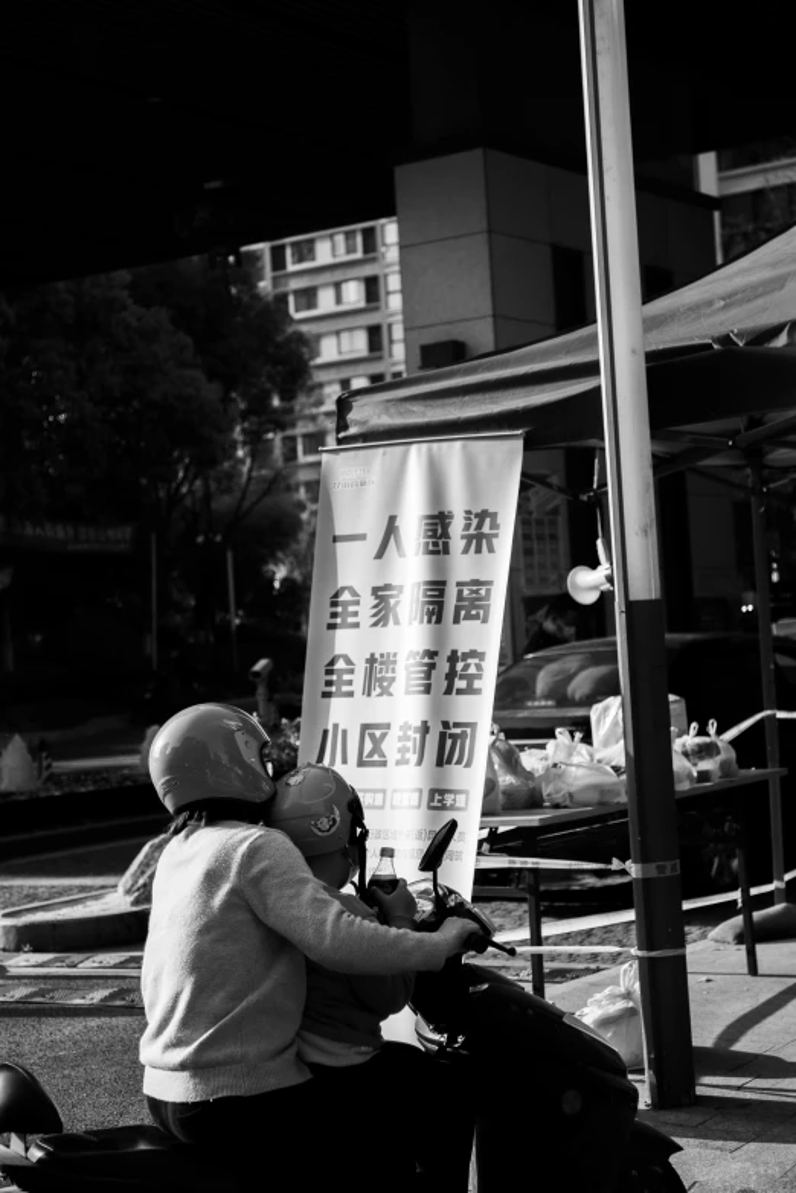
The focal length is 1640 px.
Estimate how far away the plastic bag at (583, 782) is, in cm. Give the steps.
Endpoints: (540, 787), (625, 783)
True size ~ 31.2 cm
Apparent size = sqrt((625 - 540)**2 + (787 - 783)**2) = 85 px
Distance = focal length * true size / apparent size = 1640 * 31.2 / 85 = 602.0 cm
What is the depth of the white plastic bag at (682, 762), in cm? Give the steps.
Endpoints: (673, 729), (680, 790)
True size ~ 23.7 cm
Apparent size = sqrt((680 - 673)**2 + (790 - 729)**2) = 61 px
Distance = focal length * true size / apparent size = 1640 * 23.7 / 61 = 637.2 cm
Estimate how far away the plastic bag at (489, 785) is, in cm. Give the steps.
Endpoints: (489, 747), (483, 815)
True size ~ 24.1 cm
Apparent size = sqrt((489 - 483)**2 + (815 - 747)**2) = 68 px
Distance = focal length * true size / apparent size = 1640 * 24.1 / 68 = 581.2 cm
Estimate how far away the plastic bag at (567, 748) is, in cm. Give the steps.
Endpoints: (546, 748), (592, 748)
True size ~ 18.3 cm
Apparent size = 592 - 546 = 46 px
Distance = focal length * true size / apparent size = 1640 * 18.3 / 46 = 652.4 cm
